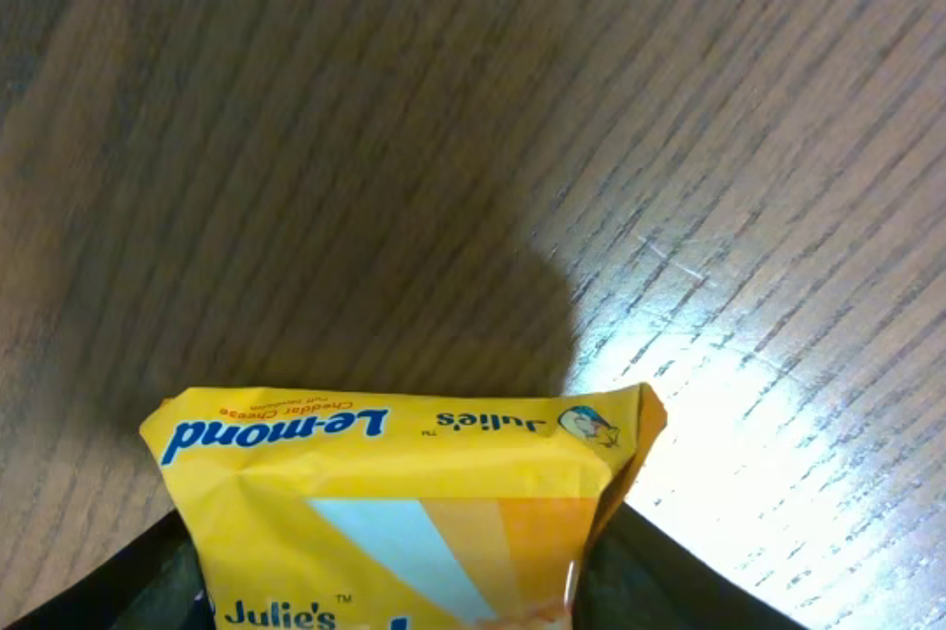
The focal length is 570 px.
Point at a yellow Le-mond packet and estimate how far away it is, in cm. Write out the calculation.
Position in the image: (395, 513)
Opposite edges: (180, 510), (616, 506)
Apparent span = sqrt((616 - 180)**2 + (510 - 506)**2) = 436 px
Physical span ~ 5.7 cm
Depth = focal length * physical span / apparent span = 570 * 5.7 / 436 = 7.5 cm
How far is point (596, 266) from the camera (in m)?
0.08
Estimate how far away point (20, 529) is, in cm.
11.0
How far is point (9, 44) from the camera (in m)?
0.08
